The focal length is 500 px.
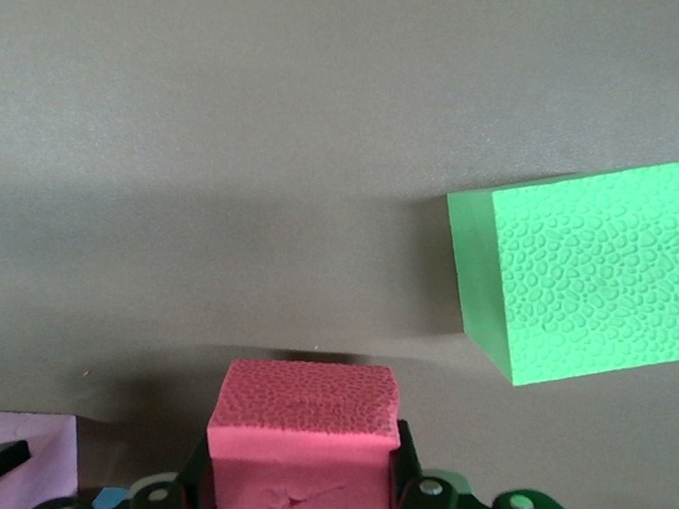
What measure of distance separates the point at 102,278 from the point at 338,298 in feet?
0.327

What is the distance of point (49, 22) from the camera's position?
196mm

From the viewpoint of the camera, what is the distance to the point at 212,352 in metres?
0.211

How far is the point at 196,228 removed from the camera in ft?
0.674

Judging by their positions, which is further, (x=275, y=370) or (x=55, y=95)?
(x=55, y=95)

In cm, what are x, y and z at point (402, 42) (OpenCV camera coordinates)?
(2.5, -8.4, 19.8)

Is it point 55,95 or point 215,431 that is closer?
point 215,431

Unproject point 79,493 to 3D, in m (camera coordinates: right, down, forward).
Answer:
(-0.117, 0.107, 0.218)

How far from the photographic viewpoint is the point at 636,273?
14.7 centimetres

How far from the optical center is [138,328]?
0.210 meters

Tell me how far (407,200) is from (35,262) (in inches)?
6.23

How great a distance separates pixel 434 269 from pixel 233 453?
0.113 m

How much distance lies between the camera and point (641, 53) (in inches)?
7.84

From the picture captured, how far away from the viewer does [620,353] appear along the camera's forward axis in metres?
0.150

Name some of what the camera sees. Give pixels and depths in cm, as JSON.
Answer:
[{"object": "red block", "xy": [302, 449], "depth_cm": 12.9}]

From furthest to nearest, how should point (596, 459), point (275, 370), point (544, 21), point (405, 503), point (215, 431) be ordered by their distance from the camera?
point (596, 459)
point (544, 21)
point (275, 370)
point (215, 431)
point (405, 503)

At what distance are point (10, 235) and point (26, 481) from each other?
98mm

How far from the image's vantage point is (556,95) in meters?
0.201
